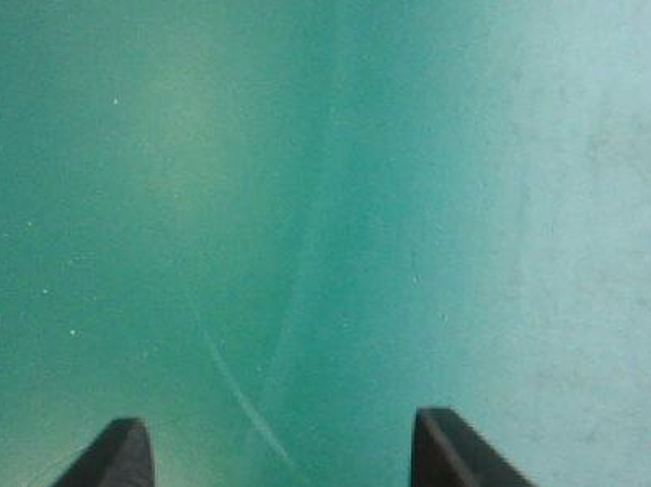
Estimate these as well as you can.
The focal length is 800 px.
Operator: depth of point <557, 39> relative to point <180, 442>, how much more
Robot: Point <557, 39> is 4.1 cm farther back.
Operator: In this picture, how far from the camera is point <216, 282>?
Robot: Depth: 27.5 cm.
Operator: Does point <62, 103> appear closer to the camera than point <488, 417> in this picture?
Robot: No.
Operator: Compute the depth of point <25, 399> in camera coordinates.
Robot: The camera is 26.6 cm from point <25, 399>.
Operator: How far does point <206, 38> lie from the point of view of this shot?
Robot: It's roughly 31.5 cm from the lens.
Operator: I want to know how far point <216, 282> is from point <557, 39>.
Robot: It's about 14.8 cm.
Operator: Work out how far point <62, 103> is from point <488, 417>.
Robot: approx 19.7 cm
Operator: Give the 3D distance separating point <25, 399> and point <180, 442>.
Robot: About 5.7 cm.
